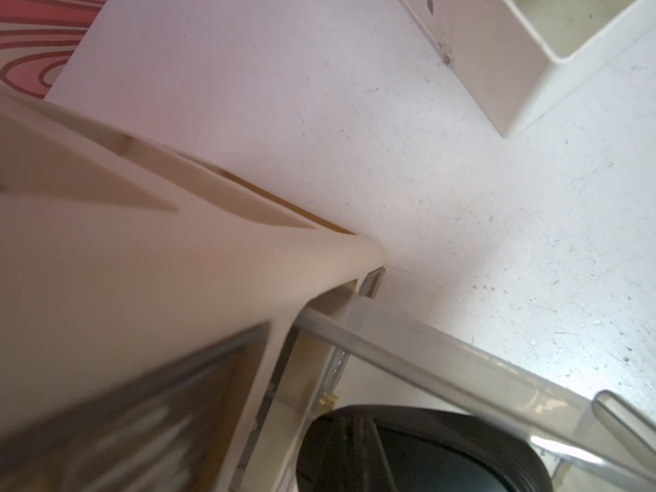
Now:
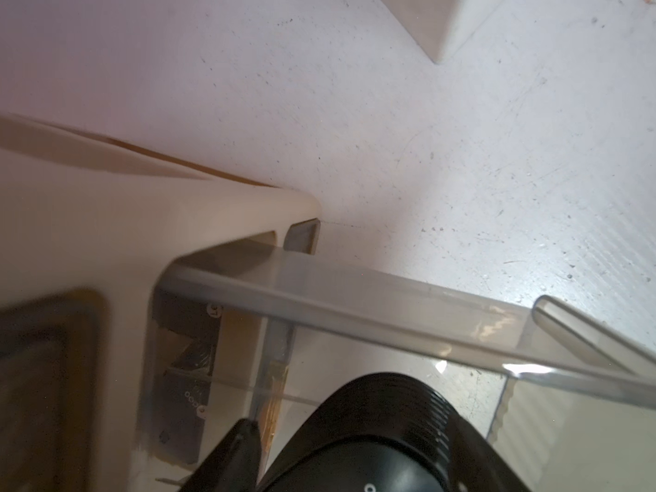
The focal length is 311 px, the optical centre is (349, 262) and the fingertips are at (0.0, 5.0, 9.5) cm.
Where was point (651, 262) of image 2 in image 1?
out of view
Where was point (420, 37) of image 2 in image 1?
[492, 115]
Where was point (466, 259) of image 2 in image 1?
[515, 322]
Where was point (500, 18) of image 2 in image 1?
[570, 104]
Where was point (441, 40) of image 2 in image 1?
[512, 121]
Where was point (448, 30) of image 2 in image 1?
[520, 114]
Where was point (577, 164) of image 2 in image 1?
[641, 247]
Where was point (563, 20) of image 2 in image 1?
[634, 111]
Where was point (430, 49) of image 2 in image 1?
[500, 126]
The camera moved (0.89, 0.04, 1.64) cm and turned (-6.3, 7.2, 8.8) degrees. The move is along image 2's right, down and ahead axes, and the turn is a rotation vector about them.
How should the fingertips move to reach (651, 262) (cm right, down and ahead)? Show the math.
Match in image 1: out of view, so can't triangulate
Estimated depth ~ 19.0 cm
Right of the camera = (x - centre x) * depth / focal length = (651 - 349) * 19.0 / 311 = 18.5 cm
Down from the camera = (y - centre y) * depth / focal length = (262 - 262) * 19.0 / 311 = 0.0 cm
From the fingertips = (right, down, depth) - fingertips = (18.5, 0.0, 19.0) - (0.0, 5.0, 9.5) = (18.5, -5.0, 9.5) cm
Between the fingers? no
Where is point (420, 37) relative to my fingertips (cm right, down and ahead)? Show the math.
Match in image 1: (492, 115)
Lens distortion: small, but non-square pixels can throw off triangulation
Estimated depth ~ 17.4 cm
Right of the camera ~ 4.0 cm
Down from the camera ~ -11.8 cm
From the fingertips = (right, down, depth) - fingertips = (4.0, -11.8, 17.4) - (0.0, 5.0, 9.5) = (4.0, -16.8, 7.9) cm
Between the fingers? no
